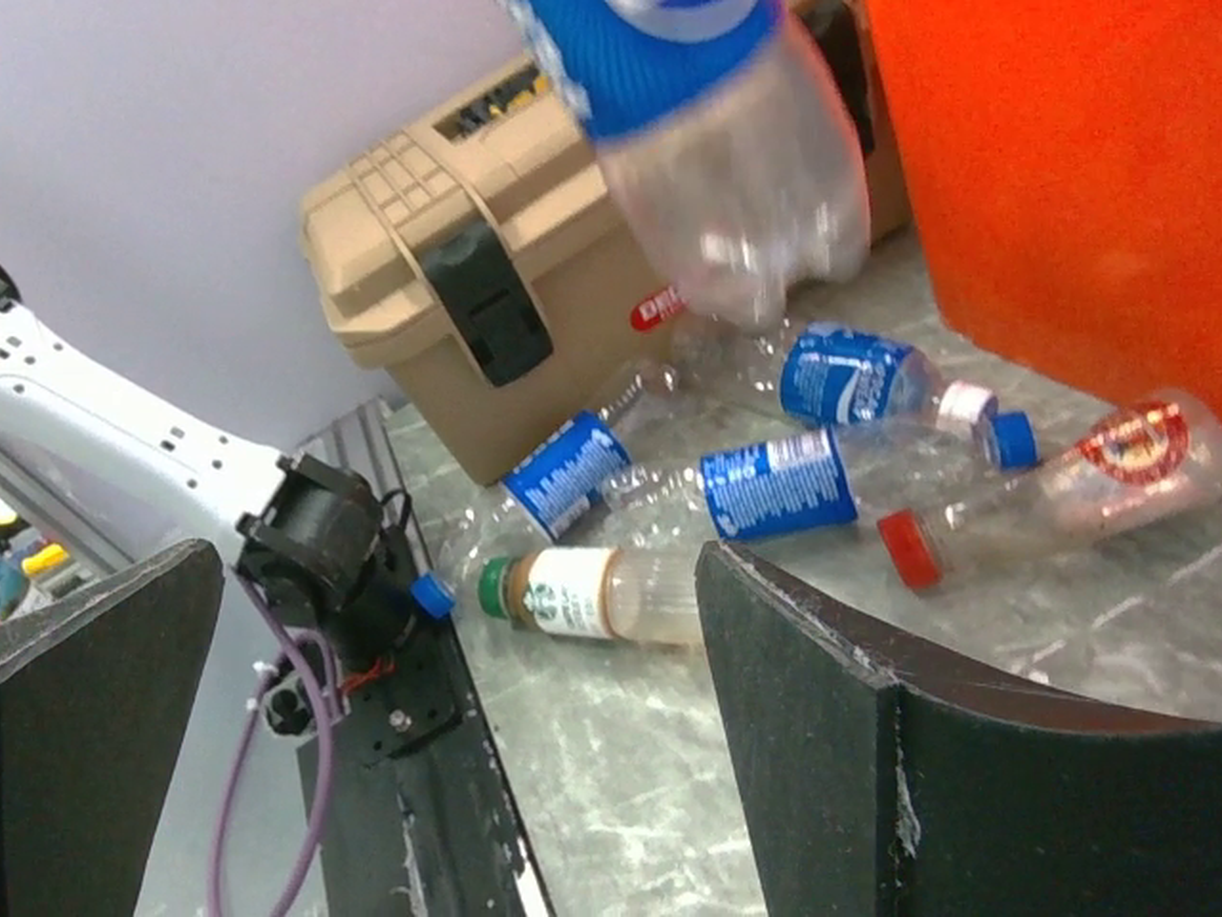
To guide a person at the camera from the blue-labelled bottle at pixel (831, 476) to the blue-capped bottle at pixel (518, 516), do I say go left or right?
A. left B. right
A.
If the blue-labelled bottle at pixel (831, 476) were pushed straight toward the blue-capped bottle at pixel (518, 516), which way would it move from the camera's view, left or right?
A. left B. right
A.
